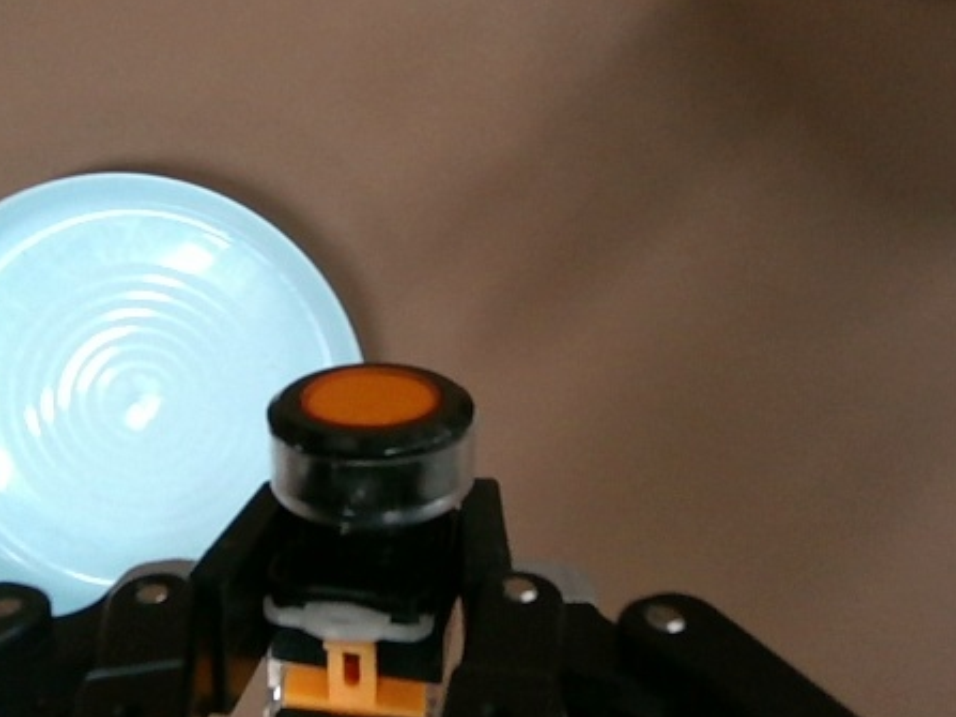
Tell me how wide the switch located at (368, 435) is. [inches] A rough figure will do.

1 in

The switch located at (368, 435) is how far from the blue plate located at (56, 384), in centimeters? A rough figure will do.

25 cm

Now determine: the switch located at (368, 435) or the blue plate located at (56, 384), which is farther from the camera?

the blue plate

